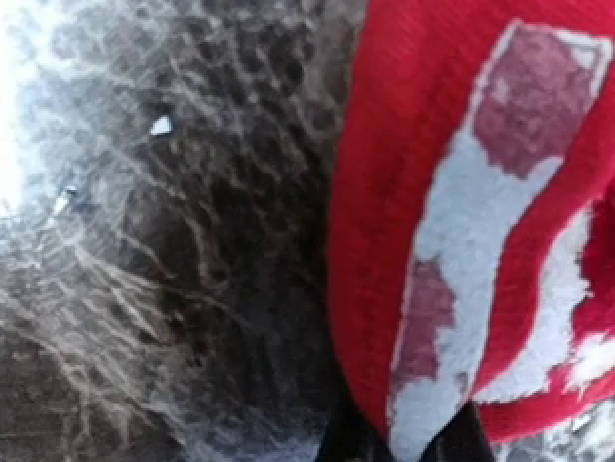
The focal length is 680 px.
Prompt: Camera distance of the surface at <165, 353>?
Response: 0.08 m.

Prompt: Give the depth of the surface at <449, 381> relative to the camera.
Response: 0.07 m.

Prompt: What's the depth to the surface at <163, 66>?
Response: 0.07 m.

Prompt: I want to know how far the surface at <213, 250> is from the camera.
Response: 0.08 m.

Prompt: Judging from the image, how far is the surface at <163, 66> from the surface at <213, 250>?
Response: 0.02 m.

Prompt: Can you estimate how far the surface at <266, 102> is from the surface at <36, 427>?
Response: 0.05 m.

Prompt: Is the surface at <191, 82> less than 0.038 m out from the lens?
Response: No.

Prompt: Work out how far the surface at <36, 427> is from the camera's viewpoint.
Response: 0.08 m.

